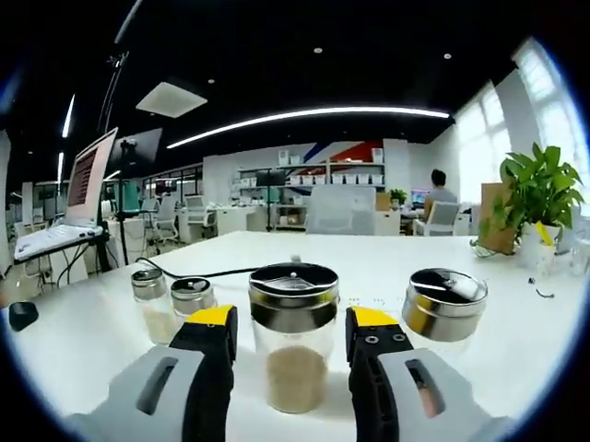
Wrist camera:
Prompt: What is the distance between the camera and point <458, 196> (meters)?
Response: 2.81

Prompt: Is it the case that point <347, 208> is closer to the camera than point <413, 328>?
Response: no

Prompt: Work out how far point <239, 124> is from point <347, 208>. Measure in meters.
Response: 3.60

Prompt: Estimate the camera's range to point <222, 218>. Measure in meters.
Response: 3.28

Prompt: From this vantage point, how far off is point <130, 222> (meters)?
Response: 1.32

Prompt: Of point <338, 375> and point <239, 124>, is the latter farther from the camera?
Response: yes

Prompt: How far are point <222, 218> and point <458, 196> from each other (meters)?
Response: 4.59

